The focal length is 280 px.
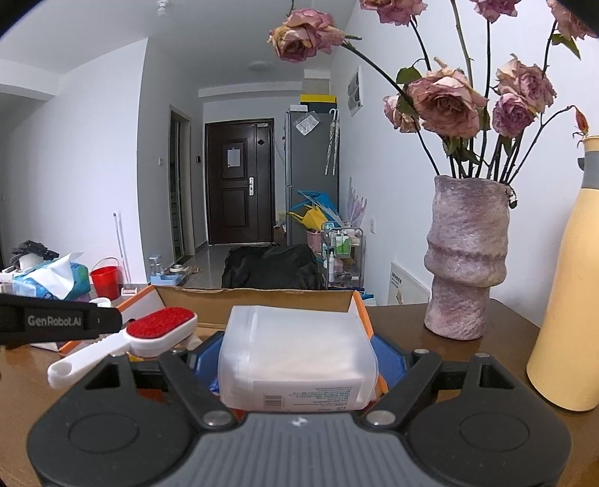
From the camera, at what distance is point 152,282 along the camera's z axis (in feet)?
8.522

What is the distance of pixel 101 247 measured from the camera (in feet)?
7.913

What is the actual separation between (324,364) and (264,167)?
4.726 meters

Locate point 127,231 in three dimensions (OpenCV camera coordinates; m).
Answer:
(-1.755, -0.392, 2.406)

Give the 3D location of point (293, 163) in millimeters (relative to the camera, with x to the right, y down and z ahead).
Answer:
(-77, -1131, 2803)

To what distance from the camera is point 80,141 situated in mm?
2043

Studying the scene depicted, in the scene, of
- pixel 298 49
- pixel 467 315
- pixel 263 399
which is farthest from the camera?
pixel 467 315

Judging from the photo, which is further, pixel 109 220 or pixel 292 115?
pixel 292 115

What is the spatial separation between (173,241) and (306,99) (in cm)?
243.4

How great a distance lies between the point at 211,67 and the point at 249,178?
2.004m

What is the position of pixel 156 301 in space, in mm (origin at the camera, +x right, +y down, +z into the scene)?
(-239, 51, 416)

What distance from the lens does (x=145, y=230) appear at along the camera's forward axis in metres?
2.545

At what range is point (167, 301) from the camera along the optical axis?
433 mm

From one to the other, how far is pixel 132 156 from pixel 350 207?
7.084 feet

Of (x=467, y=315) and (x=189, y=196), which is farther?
(x=189, y=196)

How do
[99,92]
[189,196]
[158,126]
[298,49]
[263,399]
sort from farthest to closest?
[189,196] > [158,126] > [99,92] > [298,49] > [263,399]

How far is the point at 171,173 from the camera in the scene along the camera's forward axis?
331.2 cm

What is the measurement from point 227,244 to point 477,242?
465.8 centimetres

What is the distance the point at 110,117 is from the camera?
2030 mm

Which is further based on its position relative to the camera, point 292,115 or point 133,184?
point 292,115

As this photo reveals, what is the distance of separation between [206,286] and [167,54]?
2.928m

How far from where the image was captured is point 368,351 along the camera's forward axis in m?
0.133

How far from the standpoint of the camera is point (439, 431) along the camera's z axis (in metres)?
0.048
